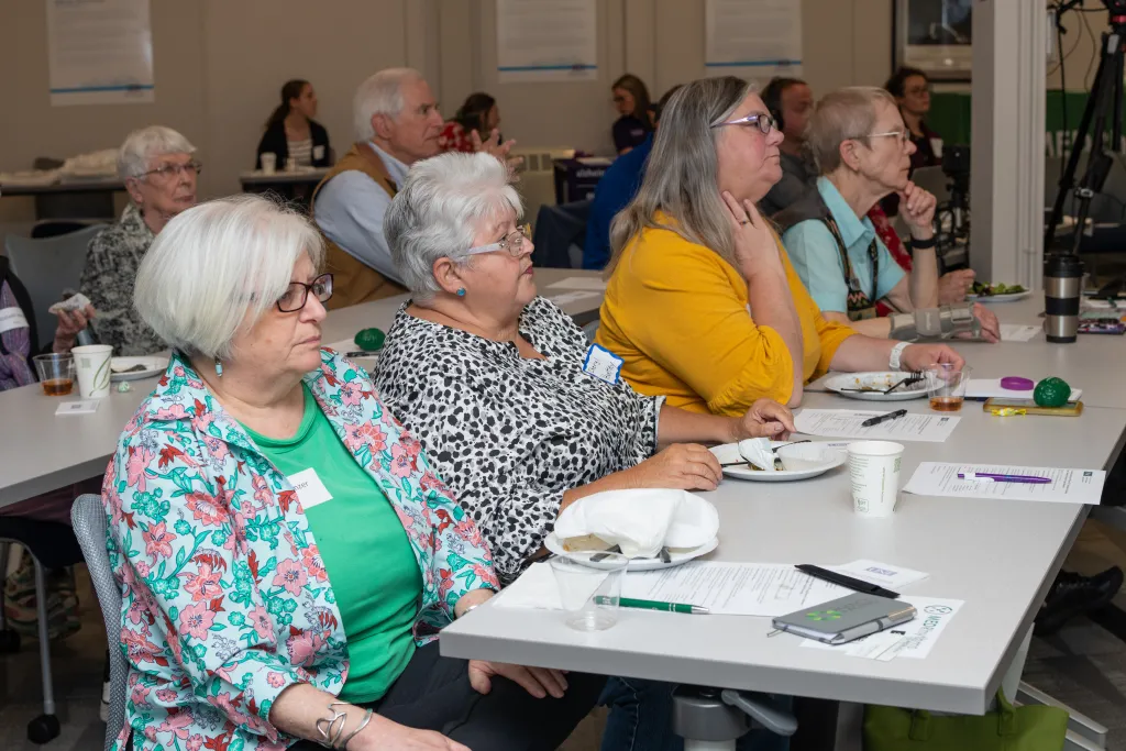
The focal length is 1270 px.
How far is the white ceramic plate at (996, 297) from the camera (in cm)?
409.4
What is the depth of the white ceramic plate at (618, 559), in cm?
165.0
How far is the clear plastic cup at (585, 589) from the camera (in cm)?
150.0
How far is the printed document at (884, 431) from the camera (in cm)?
243.6
